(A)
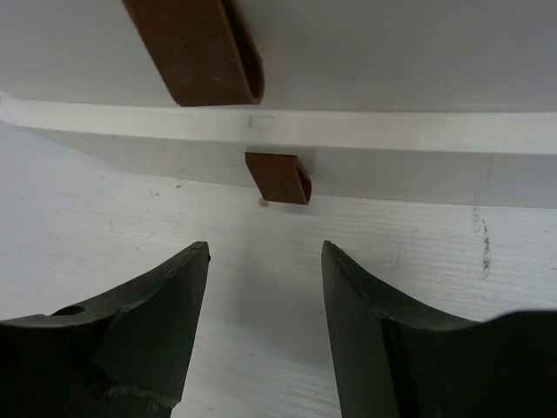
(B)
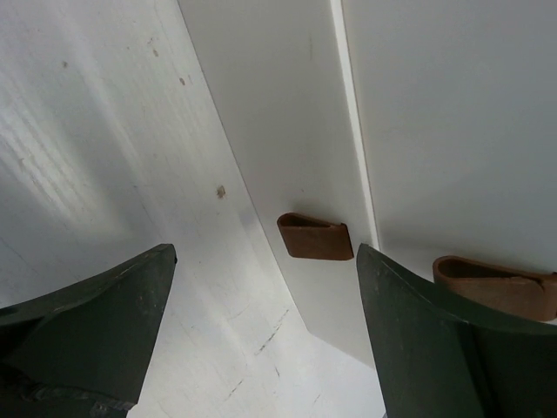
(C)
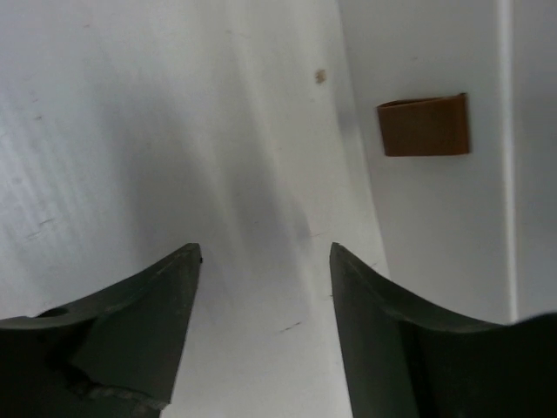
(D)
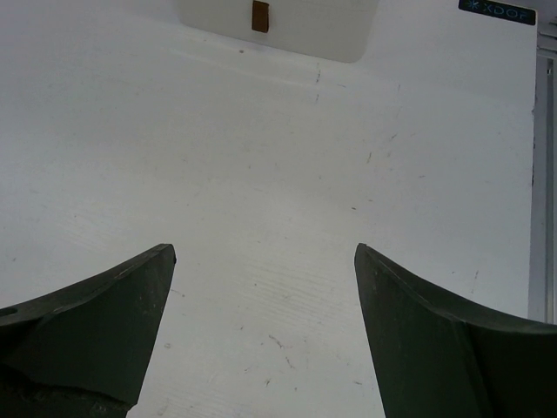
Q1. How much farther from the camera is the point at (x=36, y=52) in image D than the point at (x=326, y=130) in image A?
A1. 0.353 m

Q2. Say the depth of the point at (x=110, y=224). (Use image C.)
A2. 0.136 m

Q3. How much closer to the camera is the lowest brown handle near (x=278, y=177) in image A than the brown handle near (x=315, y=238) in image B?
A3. 0.022 m

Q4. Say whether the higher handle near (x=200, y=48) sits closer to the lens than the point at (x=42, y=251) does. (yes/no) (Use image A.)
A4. yes

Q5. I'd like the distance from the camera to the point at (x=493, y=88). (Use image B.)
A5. 0.085 m

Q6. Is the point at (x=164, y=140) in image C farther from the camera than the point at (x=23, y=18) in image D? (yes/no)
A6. no

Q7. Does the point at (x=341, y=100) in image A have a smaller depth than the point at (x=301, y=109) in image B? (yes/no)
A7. yes

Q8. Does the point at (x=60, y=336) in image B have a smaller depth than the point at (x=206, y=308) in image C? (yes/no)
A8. yes

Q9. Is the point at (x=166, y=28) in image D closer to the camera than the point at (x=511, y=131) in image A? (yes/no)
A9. no

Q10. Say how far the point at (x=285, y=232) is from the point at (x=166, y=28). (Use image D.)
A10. 0.343 m

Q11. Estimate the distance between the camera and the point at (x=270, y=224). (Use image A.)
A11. 0.184 m

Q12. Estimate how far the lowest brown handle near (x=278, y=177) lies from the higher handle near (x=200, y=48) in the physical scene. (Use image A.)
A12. 0.069 m

